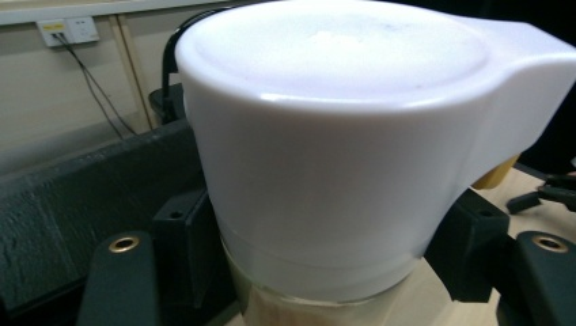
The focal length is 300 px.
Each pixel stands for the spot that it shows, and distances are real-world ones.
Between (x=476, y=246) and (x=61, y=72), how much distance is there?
2.116 metres

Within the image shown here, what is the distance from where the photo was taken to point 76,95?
5.672 feet

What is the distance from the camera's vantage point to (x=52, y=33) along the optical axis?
1.553m

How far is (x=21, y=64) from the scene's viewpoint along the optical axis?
1.517m

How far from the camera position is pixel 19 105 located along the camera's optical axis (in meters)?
1.574

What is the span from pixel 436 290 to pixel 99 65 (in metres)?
2.062

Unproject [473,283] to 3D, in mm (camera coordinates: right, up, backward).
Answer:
(46, -30, -73)

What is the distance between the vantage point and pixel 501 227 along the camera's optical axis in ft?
0.226

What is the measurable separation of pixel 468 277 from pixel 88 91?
2.149m

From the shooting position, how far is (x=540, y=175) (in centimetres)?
45.9

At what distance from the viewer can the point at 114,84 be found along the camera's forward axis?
184.2 centimetres

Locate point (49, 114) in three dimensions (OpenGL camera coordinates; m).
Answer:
(-1.365, 0.278, -1.672)

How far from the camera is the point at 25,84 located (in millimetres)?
1557

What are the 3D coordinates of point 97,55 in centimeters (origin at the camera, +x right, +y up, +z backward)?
(-112.6, 63.9, -172.3)

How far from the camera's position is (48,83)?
161.9cm

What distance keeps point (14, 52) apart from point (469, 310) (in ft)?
6.865
